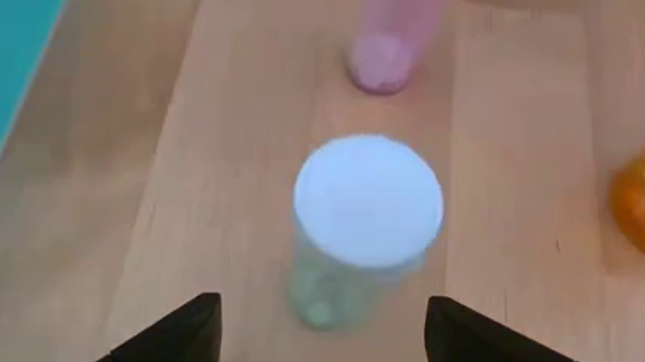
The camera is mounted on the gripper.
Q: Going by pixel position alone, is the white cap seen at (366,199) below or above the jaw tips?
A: In the shot, the white cap seen at (366,199) is above the jaw tips.
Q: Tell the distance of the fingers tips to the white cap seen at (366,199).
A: The gap is 1.3 in.
